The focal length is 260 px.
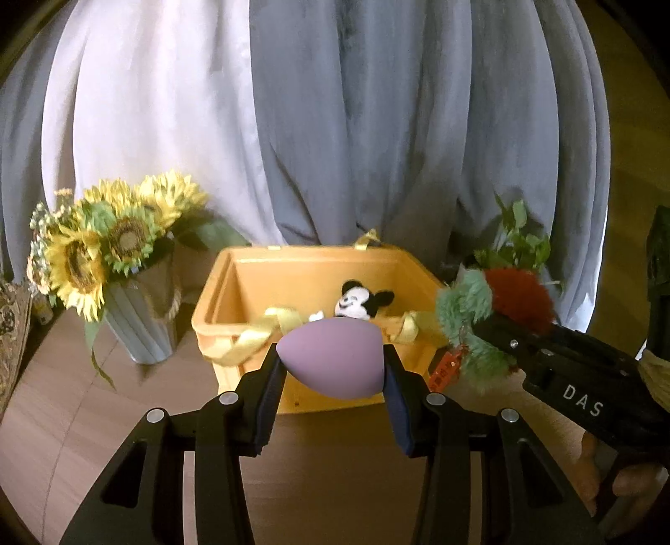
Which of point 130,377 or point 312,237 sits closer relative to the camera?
point 130,377

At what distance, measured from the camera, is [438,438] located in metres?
0.06

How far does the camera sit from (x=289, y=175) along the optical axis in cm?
39.9

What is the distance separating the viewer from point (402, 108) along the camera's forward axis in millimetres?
331

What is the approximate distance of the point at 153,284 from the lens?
26.3 cm

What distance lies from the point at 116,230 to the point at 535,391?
33.0cm

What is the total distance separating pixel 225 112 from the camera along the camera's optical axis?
296 mm

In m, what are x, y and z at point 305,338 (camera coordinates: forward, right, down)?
(0.104, -0.011, 0.022)

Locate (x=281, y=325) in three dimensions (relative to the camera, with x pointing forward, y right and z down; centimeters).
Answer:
(21.2, -4.2, 3.4)

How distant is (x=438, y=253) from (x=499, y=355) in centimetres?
32.6

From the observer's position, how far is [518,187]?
326mm

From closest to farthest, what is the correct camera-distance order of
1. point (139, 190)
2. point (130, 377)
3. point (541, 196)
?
point (139, 190) → point (130, 377) → point (541, 196)

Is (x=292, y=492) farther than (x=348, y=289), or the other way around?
(x=348, y=289)

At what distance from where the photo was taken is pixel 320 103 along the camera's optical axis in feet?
0.94

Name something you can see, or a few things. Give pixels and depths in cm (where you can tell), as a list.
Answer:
- mouse plush [356,304]: 35.7 cm
- purple sponge egg [333,363]: 10.0 cm
- sunflower vase [138,331]: 27.3 cm
- orange bin [251,289]: 38.0 cm
- table [84,419]

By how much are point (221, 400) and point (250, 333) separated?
0.455 ft

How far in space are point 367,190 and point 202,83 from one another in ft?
1.00

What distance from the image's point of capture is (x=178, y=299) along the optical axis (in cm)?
31.3
